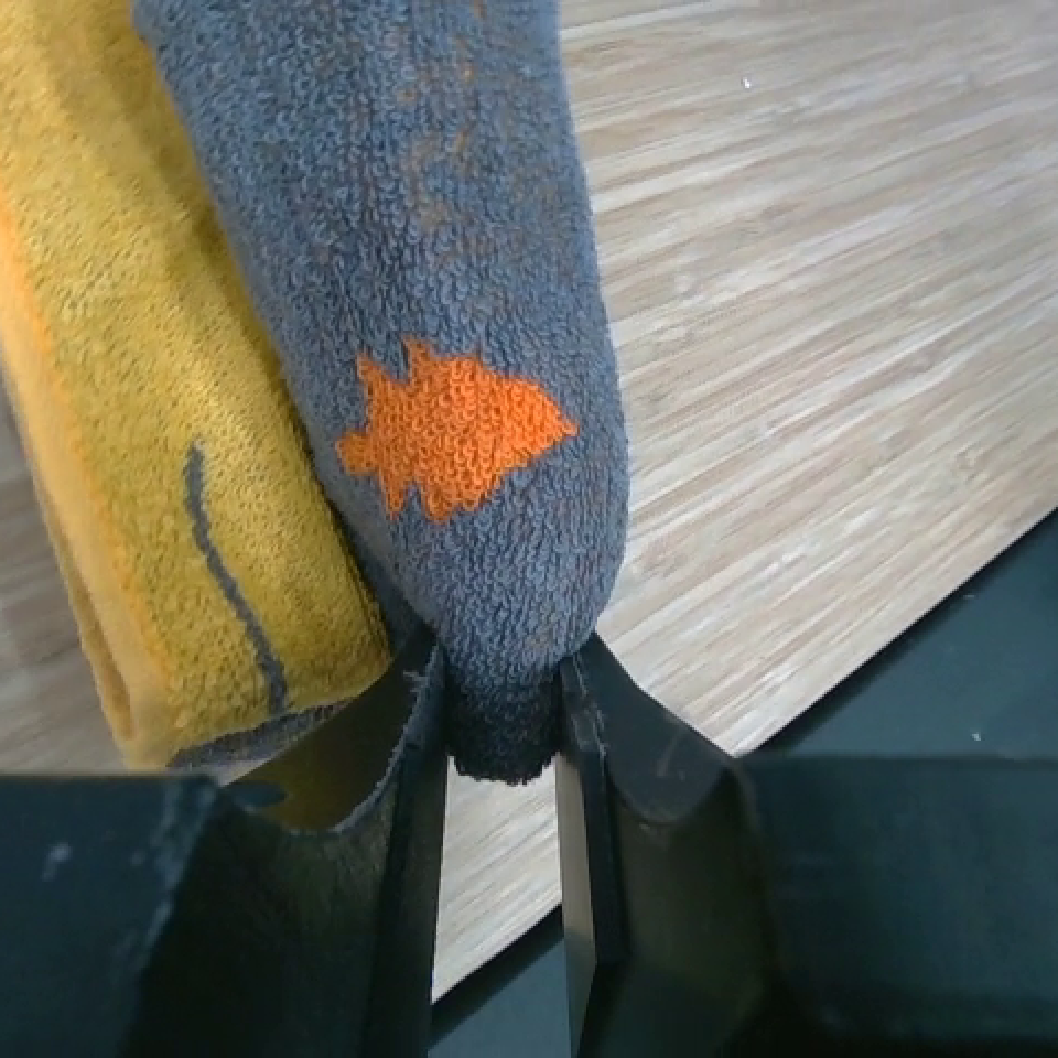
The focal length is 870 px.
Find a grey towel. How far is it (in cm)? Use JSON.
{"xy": [386, 142], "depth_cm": 11.4}
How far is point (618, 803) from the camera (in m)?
0.080
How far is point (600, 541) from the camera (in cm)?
12.4
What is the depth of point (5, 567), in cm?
13.0
